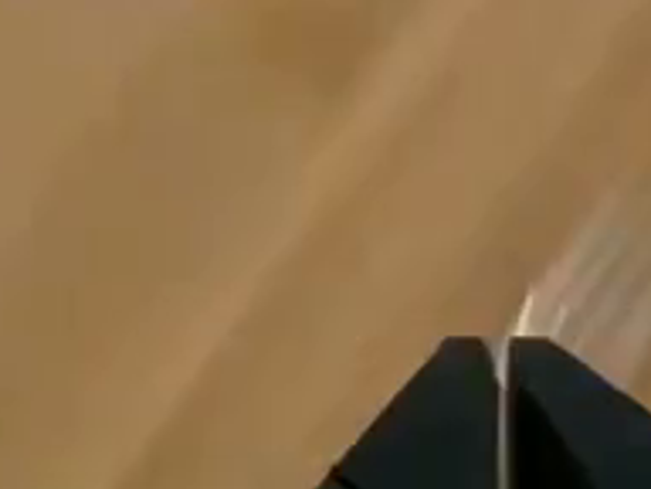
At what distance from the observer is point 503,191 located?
247 millimetres

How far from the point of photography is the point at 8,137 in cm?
27.8

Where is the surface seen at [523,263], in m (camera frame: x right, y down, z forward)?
(0.044, 0.004, 0.245)

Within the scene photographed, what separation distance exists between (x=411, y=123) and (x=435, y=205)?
2.0 centimetres

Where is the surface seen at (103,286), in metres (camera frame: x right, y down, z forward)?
(-0.053, 0.010, 0.267)

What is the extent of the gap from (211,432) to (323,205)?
58mm

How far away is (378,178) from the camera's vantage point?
25.5cm

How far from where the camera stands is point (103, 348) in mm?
265

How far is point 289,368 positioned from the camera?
0.833 feet

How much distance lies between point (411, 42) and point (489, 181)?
38 mm

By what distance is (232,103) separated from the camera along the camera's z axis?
0.27m

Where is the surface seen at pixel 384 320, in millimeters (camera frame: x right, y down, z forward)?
(14, 17, 250)

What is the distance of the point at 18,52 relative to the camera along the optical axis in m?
0.28

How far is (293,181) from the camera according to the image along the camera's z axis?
0.850ft

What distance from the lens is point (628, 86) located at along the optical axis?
0.24m

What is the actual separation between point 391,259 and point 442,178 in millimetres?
22

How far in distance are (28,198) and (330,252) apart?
0.08 metres
